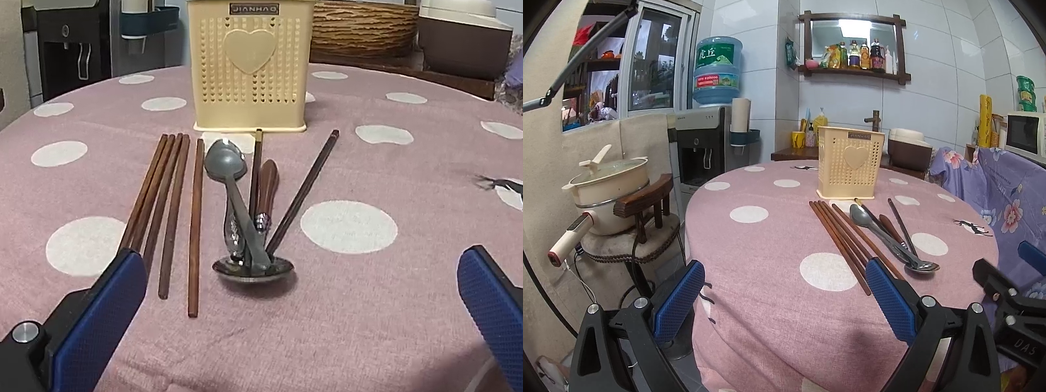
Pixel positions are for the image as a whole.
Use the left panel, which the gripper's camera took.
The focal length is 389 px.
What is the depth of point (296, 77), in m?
0.432
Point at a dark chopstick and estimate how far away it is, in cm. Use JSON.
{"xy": [320, 161], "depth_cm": 37.1}
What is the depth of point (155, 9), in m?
0.949
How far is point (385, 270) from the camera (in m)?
0.230
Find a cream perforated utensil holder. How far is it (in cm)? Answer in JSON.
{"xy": [251, 64], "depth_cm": 41.9}
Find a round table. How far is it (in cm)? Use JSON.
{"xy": [426, 174], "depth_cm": 36.0}
